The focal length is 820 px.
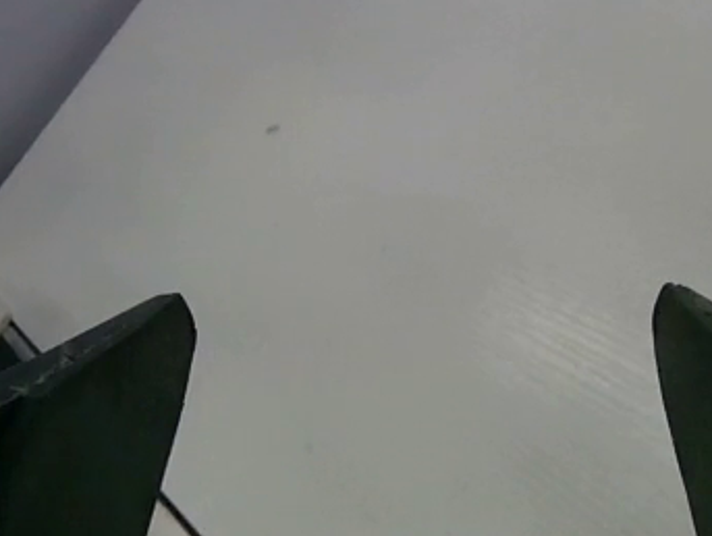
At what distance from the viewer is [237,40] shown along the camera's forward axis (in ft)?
2.187

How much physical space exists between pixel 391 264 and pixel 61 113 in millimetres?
432

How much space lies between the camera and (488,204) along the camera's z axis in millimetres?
460

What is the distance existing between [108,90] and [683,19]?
50.9 centimetres

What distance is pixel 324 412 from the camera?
46.7cm

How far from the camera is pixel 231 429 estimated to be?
500 mm

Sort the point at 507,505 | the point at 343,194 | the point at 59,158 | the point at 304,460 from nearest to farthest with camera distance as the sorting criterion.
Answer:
1. the point at 507,505
2. the point at 304,460
3. the point at 343,194
4. the point at 59,158

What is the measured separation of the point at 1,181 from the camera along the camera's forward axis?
0.811 meters

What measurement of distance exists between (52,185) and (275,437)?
1.196ft

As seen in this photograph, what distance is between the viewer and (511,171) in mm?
460

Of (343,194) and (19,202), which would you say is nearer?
(343,194)

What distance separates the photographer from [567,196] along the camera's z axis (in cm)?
43.3

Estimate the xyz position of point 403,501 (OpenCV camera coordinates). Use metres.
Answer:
(0.025, 0.115, 0.417)

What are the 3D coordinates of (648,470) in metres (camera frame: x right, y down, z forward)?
(0.128, 0.089, 0.354)

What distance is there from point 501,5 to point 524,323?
0.223 metres

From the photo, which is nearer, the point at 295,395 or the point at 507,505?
the point at 507,505

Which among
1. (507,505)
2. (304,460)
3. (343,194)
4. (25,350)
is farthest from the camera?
(25,350)

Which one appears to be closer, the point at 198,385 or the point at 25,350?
the point at 198,385

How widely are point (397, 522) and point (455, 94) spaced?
25.5 cm

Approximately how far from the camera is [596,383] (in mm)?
383

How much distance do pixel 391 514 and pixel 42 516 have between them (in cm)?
33.3

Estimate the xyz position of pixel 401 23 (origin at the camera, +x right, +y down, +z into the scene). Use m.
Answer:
(0.032, -0.171, 0.564)

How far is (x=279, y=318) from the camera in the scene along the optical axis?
51.5 centimetres
